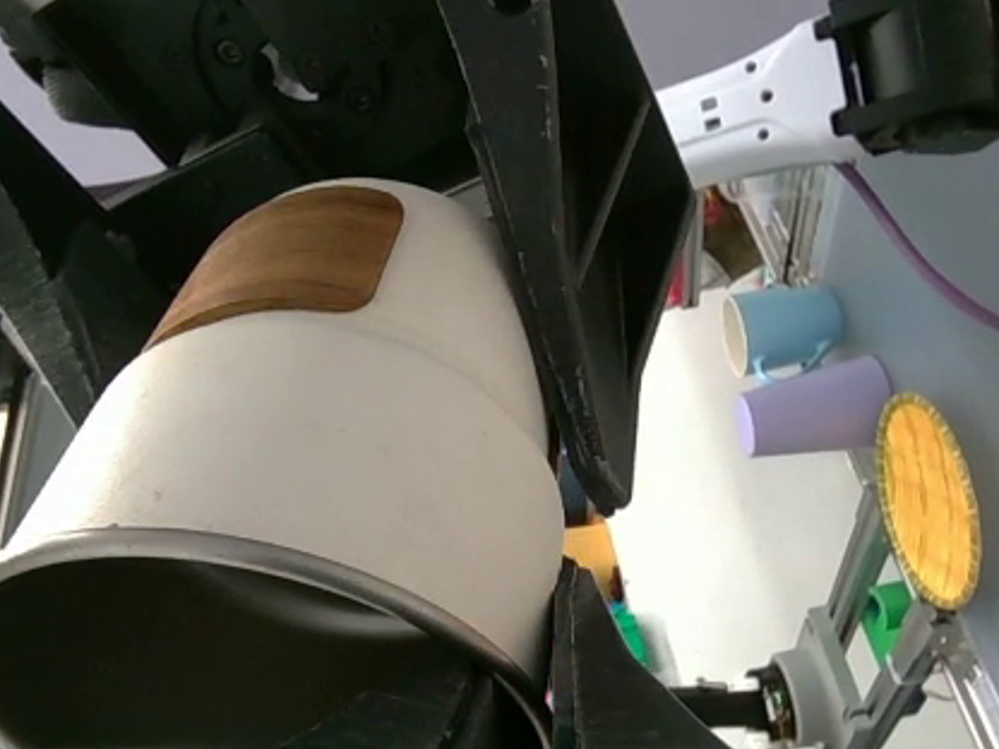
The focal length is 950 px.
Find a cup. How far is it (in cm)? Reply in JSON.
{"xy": [824, 411], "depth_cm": 85.0}
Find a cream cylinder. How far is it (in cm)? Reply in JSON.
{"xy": [306, 498], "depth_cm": 10.3}
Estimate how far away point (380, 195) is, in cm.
14.7
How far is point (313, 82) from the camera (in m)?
0.18
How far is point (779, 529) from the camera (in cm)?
128.4
